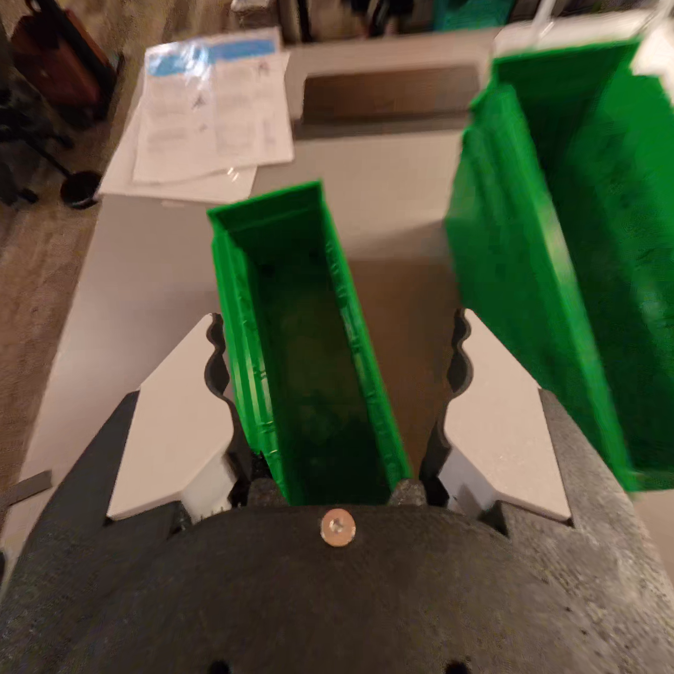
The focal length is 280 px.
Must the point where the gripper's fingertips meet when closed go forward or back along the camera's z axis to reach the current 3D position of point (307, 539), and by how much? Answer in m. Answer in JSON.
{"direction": "back", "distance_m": 0.104}

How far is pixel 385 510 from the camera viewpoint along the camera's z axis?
0.053m

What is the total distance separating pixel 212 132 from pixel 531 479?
52.3 cm

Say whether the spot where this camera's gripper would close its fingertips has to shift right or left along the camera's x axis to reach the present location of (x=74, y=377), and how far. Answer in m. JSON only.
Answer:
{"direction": "left", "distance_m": 0.298}

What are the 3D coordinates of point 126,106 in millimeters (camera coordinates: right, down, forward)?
(-1291, -1414, 1735)

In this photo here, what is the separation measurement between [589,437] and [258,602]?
0.559ft

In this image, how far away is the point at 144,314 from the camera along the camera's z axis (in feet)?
1.110

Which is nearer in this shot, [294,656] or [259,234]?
[294,656]

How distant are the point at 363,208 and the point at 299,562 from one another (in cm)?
37.1

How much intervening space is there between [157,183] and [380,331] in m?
0.368

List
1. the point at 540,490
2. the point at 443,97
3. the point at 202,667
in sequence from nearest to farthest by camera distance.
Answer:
the point at 202,667, the point at 540,490, the point at 443,97

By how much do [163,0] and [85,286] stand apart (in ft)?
9.857

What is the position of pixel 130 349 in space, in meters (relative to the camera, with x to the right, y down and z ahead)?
(-0.238, 0.014, 0.327)

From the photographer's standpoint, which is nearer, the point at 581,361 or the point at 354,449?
the point at 581,361

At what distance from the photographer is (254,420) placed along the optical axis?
0.206 meters

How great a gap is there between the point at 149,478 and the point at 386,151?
1.429 ft

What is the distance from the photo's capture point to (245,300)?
264 mm

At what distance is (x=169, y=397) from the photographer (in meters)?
0.082

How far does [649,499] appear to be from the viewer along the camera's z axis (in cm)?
25.2

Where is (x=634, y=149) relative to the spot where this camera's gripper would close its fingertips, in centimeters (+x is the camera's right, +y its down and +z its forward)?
(20.9, -11.6, 4.7)

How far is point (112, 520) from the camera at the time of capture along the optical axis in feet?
0.181

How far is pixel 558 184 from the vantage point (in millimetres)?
267

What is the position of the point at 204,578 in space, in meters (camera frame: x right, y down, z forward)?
(-0.021, 0.038, 0.045)

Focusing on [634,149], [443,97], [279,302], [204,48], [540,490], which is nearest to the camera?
[540,490]

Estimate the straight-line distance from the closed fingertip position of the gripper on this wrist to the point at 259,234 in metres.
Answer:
0.171

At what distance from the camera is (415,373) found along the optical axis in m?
0.297

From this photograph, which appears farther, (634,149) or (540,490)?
(634,149)
